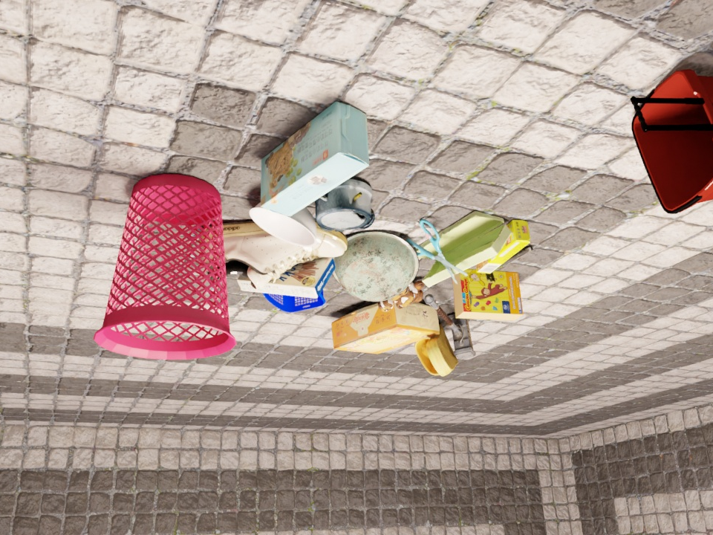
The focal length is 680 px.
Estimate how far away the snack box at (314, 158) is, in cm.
86.8
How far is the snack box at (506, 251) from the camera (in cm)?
119.3
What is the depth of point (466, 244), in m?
1.141
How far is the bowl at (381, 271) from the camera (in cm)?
118.8
